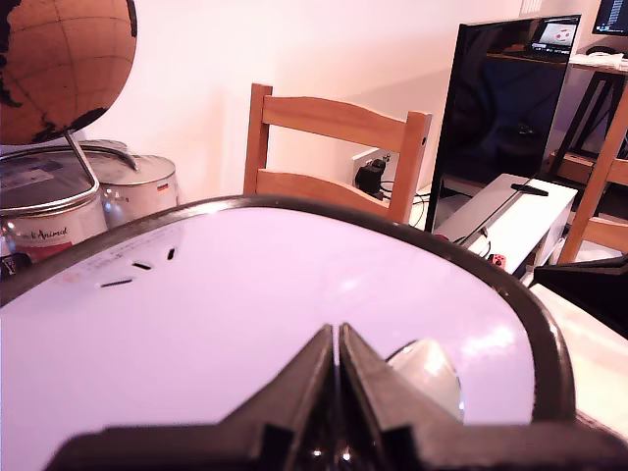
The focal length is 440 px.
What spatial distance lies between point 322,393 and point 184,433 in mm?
49

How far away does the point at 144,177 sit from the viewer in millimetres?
540

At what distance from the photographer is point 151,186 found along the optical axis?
0.545 m

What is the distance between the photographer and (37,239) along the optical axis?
0.451 m

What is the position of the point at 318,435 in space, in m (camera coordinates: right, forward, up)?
(0.000, 0.097, -0.044)

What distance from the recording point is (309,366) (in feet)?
0.336

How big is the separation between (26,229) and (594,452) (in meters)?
0.504

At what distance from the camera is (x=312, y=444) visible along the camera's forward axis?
91mm

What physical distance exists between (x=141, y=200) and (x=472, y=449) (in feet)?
1.786

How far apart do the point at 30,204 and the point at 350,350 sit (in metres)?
0.441

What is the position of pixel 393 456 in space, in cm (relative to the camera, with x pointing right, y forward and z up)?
(1.1, 6.7, -3.3)

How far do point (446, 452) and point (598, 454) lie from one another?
0.017m

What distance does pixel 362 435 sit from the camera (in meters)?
0.093

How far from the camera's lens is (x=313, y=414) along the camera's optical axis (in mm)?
91

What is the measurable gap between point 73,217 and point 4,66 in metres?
0.158

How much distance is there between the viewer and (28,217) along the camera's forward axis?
0.440 meters

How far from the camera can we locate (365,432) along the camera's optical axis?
0.088 m

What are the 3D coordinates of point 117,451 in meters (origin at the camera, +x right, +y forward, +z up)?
(-0.024, 0.055, -0.027)
